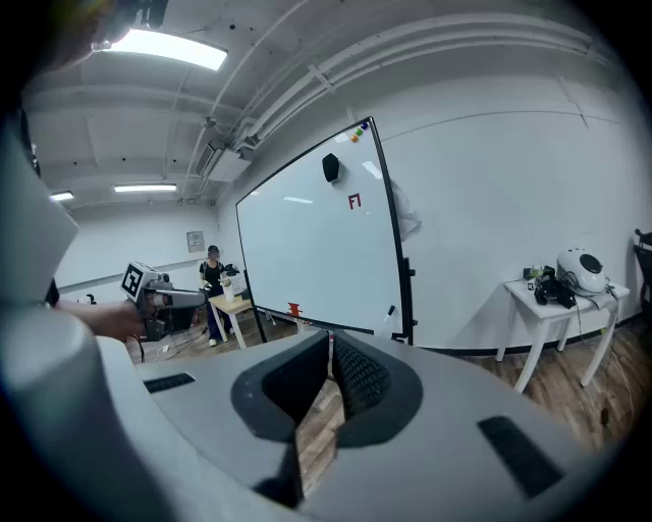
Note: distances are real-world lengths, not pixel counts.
[request] how far away is the spot at (428, 216) from the spot at (400, 155)
[reply] About 602 mm.
[request] How much extra distance from the camera does the spot at (422, 316) have compared with the spot at (350, 313)?
[reply] About 587 mm.
[request] How far apart are the spot at (350, 313) and the spot at (431, 205) in real space, point to point?
[reply] About 1100 mm.
[request] 2200 mm — is the spot at (428, 216) closer than that to the camera? Yes or no?
[reply] Yes.
[request] Based on this photo, what's the distance between the spot at (349, 295) and the spot at (422, 316)?
[reply] About 1069 mm.
[request] The spot at (260, 226) or the spot at (400, 155): which one is farther away from the camera?
[reply] The spot at (400, 155).
